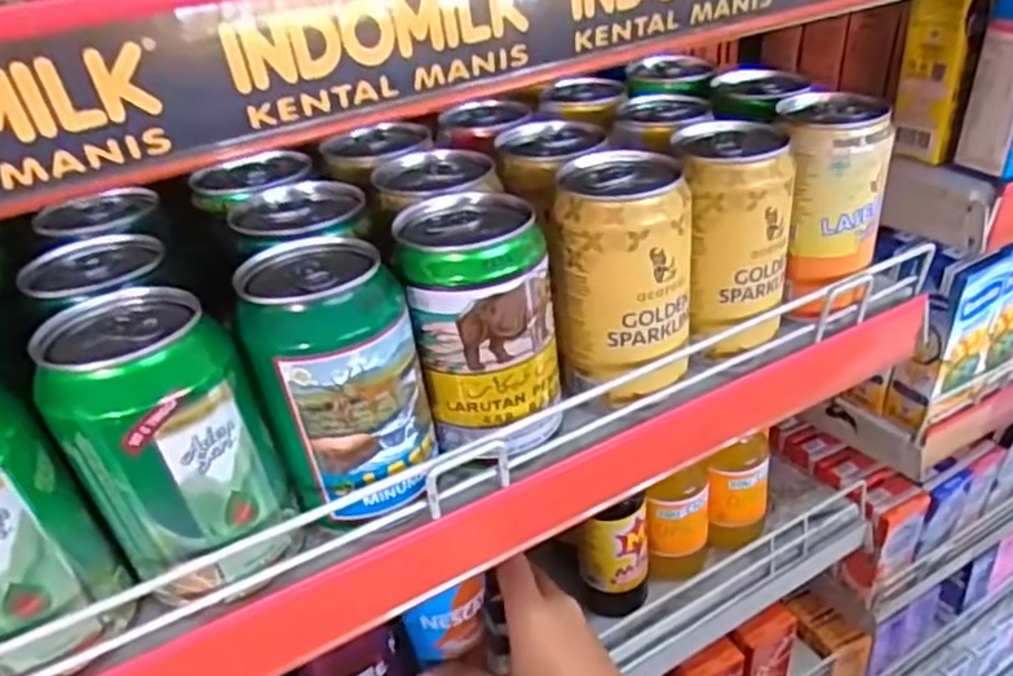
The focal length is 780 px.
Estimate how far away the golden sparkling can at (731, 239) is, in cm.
40.6
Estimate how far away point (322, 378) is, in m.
0.288
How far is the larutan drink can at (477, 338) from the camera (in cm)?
33.9
